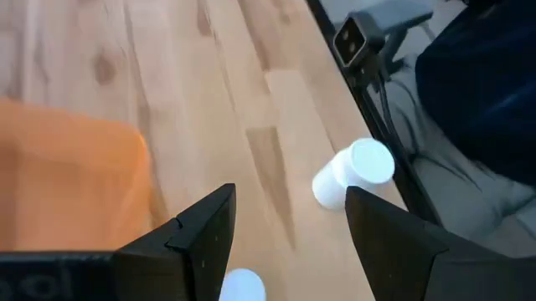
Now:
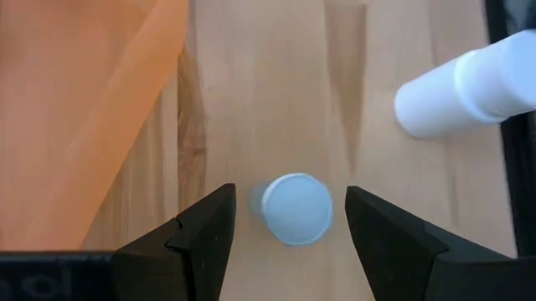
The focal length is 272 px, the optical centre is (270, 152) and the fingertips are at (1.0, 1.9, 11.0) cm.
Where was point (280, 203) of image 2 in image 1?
[229, 293]
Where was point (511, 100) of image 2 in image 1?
[363, 182]
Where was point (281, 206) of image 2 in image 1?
[230, 294]
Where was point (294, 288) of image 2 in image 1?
out of view
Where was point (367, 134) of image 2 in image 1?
[298, 216]
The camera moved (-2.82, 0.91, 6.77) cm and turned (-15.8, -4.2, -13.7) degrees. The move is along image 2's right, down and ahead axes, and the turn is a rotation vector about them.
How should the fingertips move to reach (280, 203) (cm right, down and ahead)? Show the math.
In image 1: (229, 293)
Lens distortion: small
Without the rotation = (229, 293) rotated by (15.8, 4.2, 13.7) degrees = (231, 198)
Parallax in x = 231 − 280 = -49 px
Pixels from centre = 231 − 270 = -39 px
Depth = (focal length × move right − pixels from centre × move ahead) ÷ parallax = (272 × (-2.82) − (-39) × 6.77) ÷ (-49) = (-767.04 − (-264.03)) ÷ (-49) = -503.01 ÷ (-49) = 10.3 cm
Right of the camera = (x − centre x) × depth ÷ focal length = (280 − 270) × 10.3 ÷ 272 = 0.4 cm
Down from the camera = (y − centre y) × depth ÷ focal length = (203 − 152) × 10.3 ÷ 272 = 1.9 cm
From the fingertips = (right, down, depth) − fingertips = (0.4, 1.9, 10.3) − (1.0, 1.9, 11.0) = (-0.6, 0.0, -0.7) cm
Between the fingers? yes
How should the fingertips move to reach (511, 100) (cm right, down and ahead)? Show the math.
In image 1: (363, 182)
Lens distortion: small
Without the rotation = (363, 182) rotated by (15.8, 4.2, 13.7) degrees = (384, 131)
Parallax in x = 384 − 511 = -127 px
Pixels from centre = 384 − 270 = 114 px
Depth = (focal length × move right − pixels from centre × move ahead) ÷ parallax = (272 × (-2.82) − 114 × 6.77) ÷ (-127) = (-767.04 − 771.78) ÷ (-127) = -1538.82 ÷ (-127) = 12.1 cm
Right of the camera ≈ 10.9 cm
Down from the camera ≈ -2.3 cm
From the fingertips = (right, down, depth) − fingertips = (10.9, -2.3, 12.1) − (1.0, 1.9, 11.0) = (9.9, -4.2, 1.1) cm
Between the fingers? no
